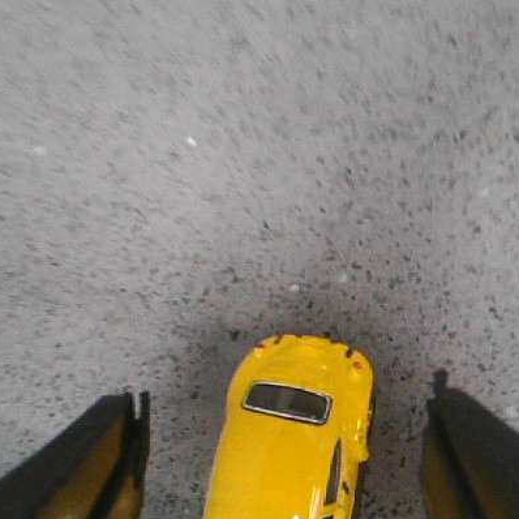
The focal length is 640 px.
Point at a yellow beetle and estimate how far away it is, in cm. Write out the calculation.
Location: (292, 450)
Opposite edges: (211, 475), (354, 496)
Size in the image = sqrt((354 - 211)^2 + (496 - 475)^2) = 145 px
Physical size: about 4.1 cm
Depth = focal length * physical size / size in the image = 640 * 4.1 / 145 = 18.1 cm
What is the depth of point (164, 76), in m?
0.259
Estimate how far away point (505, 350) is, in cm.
20.6
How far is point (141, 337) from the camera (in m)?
0.245
